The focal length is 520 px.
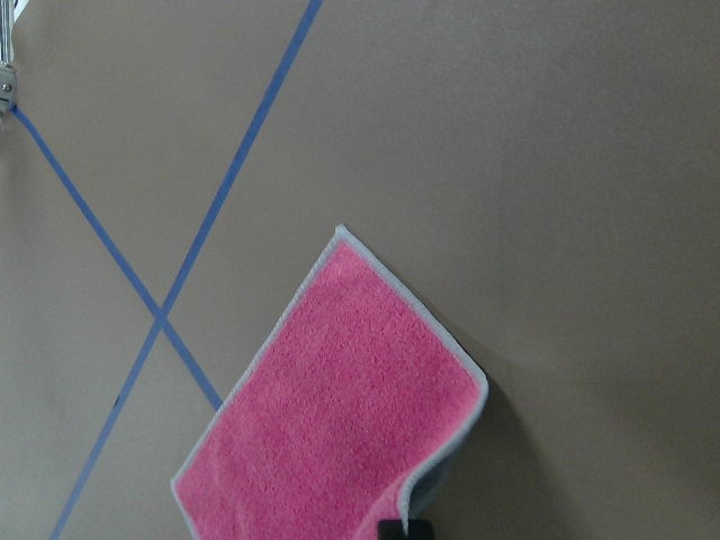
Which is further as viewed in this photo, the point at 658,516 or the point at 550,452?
the point at 550,452

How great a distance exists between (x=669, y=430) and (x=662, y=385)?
0.018 meters

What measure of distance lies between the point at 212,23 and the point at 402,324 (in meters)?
0.271

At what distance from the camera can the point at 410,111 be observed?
280 mm

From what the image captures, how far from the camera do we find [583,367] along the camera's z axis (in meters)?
0.224

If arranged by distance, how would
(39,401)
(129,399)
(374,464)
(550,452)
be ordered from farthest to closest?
(39,401), (129,399), (374,464), (550,452)

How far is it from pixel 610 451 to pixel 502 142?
14.6 cm

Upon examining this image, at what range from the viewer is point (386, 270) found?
28.3 centimetres

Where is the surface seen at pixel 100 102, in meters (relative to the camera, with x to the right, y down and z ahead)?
(-0.237, -0.151, 0.473)

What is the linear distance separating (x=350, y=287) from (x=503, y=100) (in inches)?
4.97

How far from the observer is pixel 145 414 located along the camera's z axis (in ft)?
1.357

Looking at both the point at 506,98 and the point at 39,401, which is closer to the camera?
the point at 506,98

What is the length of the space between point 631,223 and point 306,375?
7.53 inches

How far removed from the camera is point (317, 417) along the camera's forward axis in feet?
0.992

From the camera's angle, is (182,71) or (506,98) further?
(182,71)

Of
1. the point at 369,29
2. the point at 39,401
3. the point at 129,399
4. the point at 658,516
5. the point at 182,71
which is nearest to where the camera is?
the point at 658,516

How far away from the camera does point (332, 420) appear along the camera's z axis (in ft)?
0.972

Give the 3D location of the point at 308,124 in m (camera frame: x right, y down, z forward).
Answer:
(-0.032, -0.089, 0.323)

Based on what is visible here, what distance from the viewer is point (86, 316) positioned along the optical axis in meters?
0.475

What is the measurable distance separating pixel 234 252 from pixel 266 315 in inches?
2.09

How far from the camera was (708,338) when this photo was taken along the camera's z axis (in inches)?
7.82

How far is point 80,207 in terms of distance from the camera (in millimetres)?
489

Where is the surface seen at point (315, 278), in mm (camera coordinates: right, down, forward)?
(-27, 6, 310)
